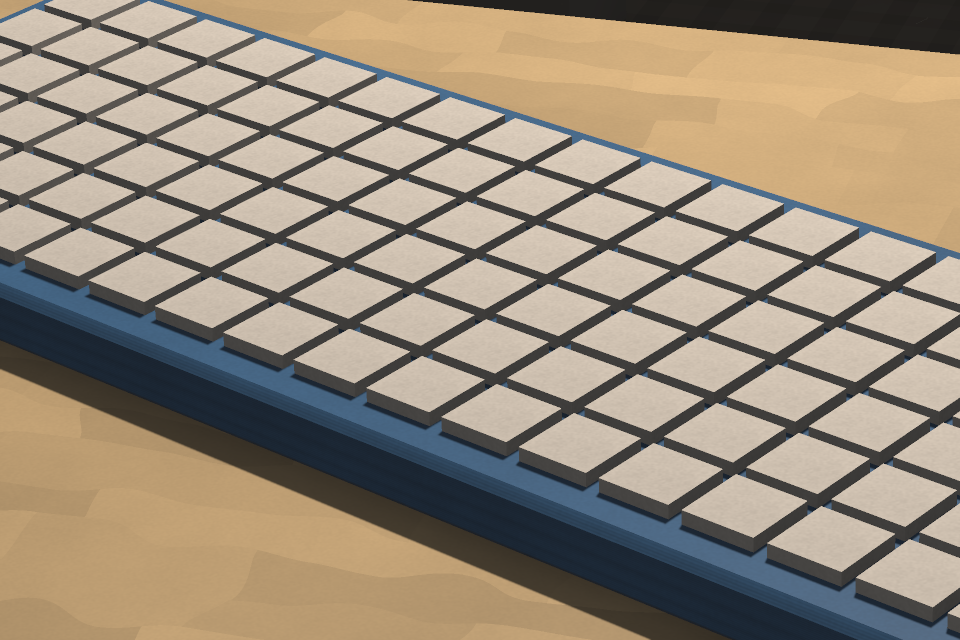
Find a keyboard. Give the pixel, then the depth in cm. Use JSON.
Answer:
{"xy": [491, 319], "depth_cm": 73.9}

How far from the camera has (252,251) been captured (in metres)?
0.767

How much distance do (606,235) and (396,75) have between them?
10.2cm

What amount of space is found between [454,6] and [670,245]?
0.177m

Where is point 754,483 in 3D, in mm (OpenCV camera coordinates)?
(49, 29, 672)

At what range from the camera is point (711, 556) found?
656 mm

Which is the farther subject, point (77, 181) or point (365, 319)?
point (77, 181)

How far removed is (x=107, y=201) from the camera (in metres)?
0.788

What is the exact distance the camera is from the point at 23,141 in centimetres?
81.6

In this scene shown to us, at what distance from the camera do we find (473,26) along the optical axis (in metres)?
0.907

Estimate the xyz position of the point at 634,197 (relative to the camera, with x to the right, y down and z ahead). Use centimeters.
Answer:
(3.2, -2.6, 77.9)

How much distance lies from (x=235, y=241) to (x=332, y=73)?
0.086 meters

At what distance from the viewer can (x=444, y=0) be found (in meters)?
2.349

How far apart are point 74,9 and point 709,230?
7.60 inches

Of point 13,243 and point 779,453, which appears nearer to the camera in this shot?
point 779,453

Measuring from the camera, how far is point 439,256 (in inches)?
29.85

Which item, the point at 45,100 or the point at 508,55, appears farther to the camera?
the point at 508,55

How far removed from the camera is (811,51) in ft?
2.904
